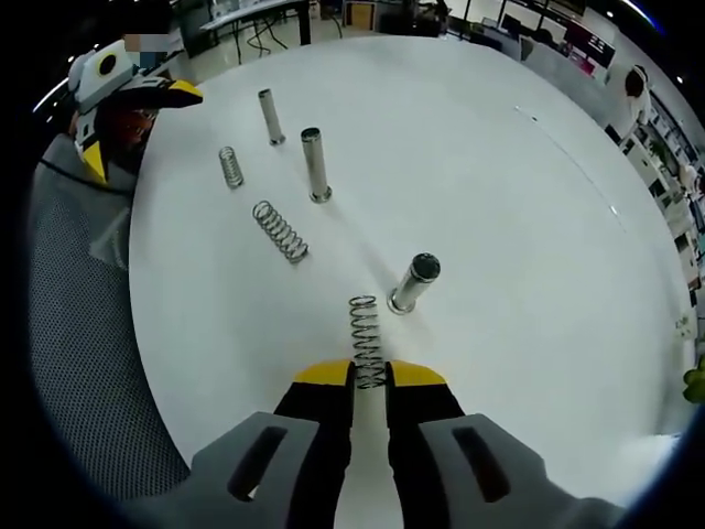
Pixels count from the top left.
> I'd like the distance from the camera to the table at (528, 220). Reply in plain English.
Roughly 6.7 in from the viewpoint.
> Not the pixel distance, the real one: how far is the table at (528, 220) from the spot at (177, 179)? Reply in plain English.
Somewhere around 14.1 in.
> How far does the camera sit from the spot at (520, 101)? Reply in plain English.
I'd say 12.0 in.
> Using depth, how far is the spot at (513, 284) from the spot at (520, 101)? Reply in plain English.
Just about 16.8 in.
> What is the distance between the camera and the spot at (513, 284)? Reply in plain English.
Roughly 5.7 in.
> checking depth order, the spot at (226, 324) or the spot at (422, 258) nearer the camera? Reply in plain English.
The spot at (422, 258) is the nearer one.
> For this image, determine the depth of the spot at (387, 344). Reply in plain English.
Its depth is about 5.1 in.
